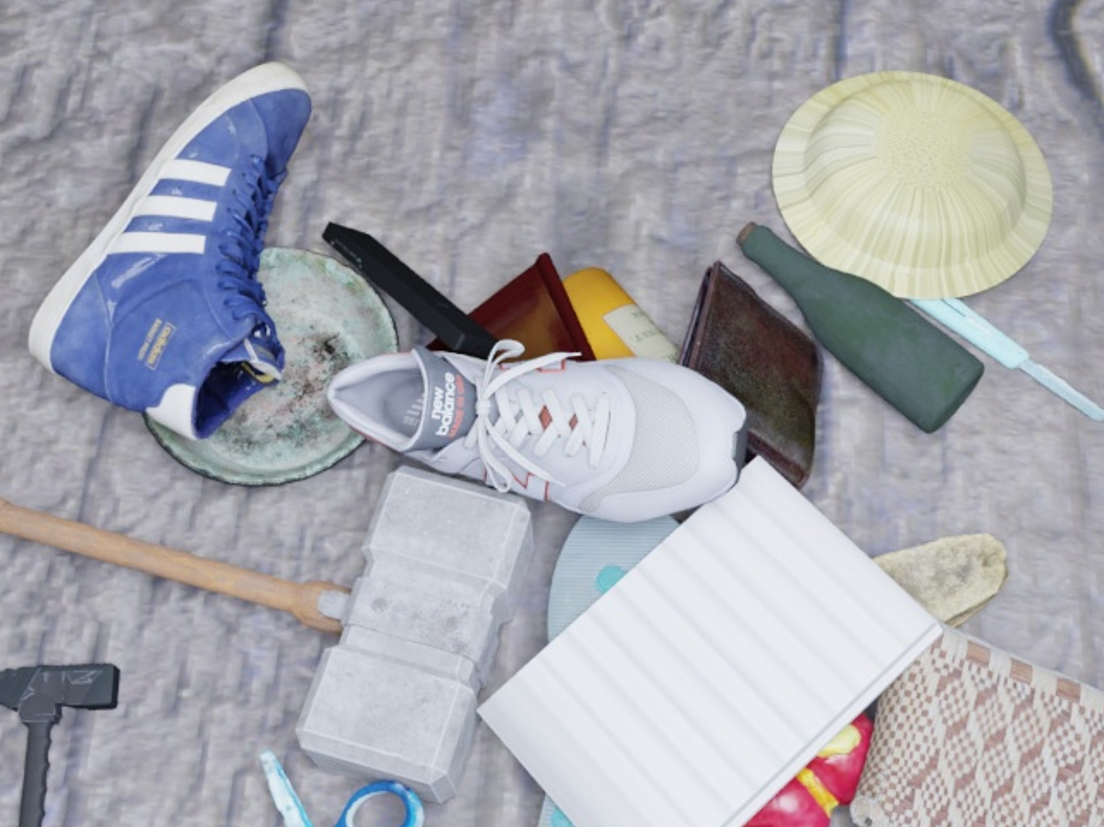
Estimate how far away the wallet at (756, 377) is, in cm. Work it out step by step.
Opposite edges: (713, 262), (802, 487)
Actual size parallel to the image plane ≈ 14.3 cm
Apparent size = √((802 − 713)² + (487 − 262)²) = 242 px
Focal length ≈ 1580 px
Distance = focal length × actual size ÷ apparent size = 1580 × 14.3 ÷ 242 = 93.4 cm
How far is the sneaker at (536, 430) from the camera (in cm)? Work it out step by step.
Opposite edges: (329, 404), (743, 454)
Actual size parallel to the image plane ≈ 22.2 cm
Apparent size = √((743 − 329)² + (454 − 404)²) = 417 px
Distance = focal length × actual size ÷ apparent size = 1580 × 22.2 ÷ 417 = 84.1 cm
